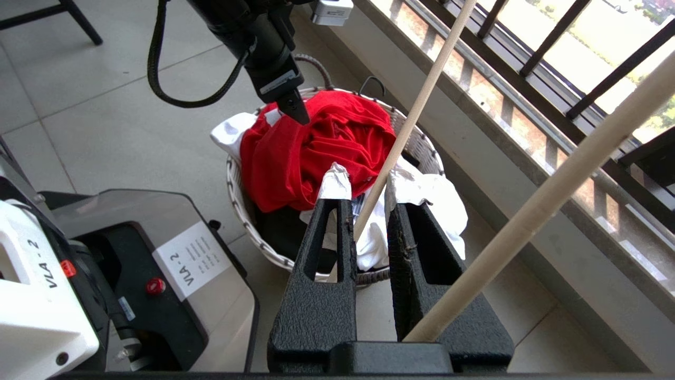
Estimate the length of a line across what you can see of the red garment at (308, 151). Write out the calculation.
Real span ~ 25.3 cm
Endpoints: (242, 169), (392, 130)
Span in pixels = sqrt((392 - 242)**2 + (169 - 130)**2) = 155 px
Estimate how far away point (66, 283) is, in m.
0.460
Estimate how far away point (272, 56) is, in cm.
32.8
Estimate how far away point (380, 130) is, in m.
0.578
